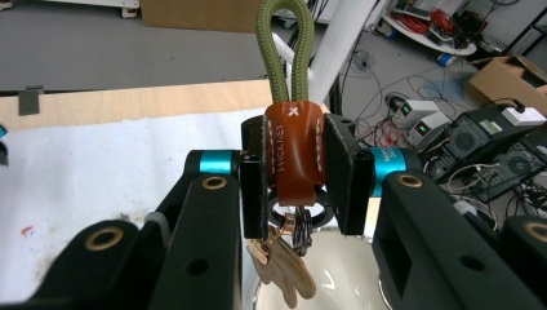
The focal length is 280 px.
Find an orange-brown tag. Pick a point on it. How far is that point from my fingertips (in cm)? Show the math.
Where the fingertips would meet: at (295, 171), depth ≈ 11.2 cm
Orange-brown tag: at (294, 116), depth ≈ 10.9 cm
Ahead = object depth - fingertip depth = 10.9 - 11.2 = -0.3 cm
Right of the fingertips ≈ 0.0 cm
Down from the fingertips ≈ -2.1 cm
Straight-line distance = √(ahead² + right² + down²) = √((-0.3)² + 0.0² + (-2.1)²) = 2.1 cm
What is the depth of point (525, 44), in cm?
245.8
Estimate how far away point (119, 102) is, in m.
0.409
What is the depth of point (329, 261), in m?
0.256
